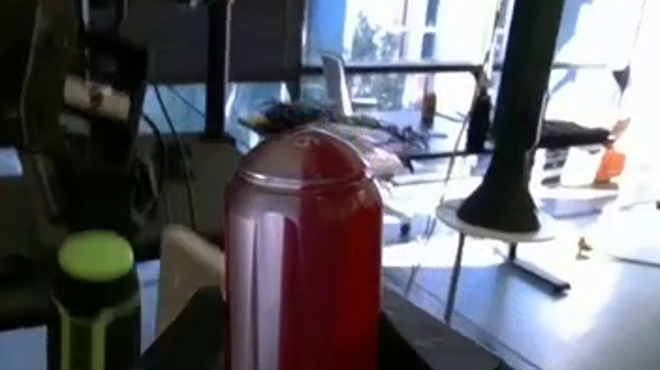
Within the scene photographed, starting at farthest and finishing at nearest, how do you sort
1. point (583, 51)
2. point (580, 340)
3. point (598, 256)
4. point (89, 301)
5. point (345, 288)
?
point (583, 51) > point (598, 256) > point (580, 340) > point (89, 301) > point (345, 288)

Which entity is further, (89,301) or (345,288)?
(89,301)

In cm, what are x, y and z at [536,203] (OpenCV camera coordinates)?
(64.2, 6.3, 201.7)

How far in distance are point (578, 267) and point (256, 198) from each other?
3.510 m

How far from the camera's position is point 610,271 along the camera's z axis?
3.307 meters

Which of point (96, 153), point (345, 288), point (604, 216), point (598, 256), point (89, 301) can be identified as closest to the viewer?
point (345, 288)

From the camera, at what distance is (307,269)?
0.268 ft

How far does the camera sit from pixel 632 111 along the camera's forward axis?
4605mm

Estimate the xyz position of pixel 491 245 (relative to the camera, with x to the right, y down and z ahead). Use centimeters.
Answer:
(85.5, 32.9, 340.6)

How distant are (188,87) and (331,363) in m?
3.151

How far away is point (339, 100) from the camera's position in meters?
3.206

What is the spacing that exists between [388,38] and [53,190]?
3.154 metres

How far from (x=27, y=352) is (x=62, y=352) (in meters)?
2.230

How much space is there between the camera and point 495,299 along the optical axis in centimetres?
289.8

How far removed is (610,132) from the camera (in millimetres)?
2983

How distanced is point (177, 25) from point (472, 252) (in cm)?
193.4

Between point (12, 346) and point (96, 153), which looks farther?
point (12, 346)

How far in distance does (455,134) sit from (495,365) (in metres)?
2.677

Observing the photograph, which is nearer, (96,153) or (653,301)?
(96,153)

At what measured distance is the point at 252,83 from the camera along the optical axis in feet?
11.347

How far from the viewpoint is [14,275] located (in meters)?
0.801

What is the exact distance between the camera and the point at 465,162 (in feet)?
8.001

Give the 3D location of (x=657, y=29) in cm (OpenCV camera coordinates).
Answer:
(223.0, -107.1, 456.3)
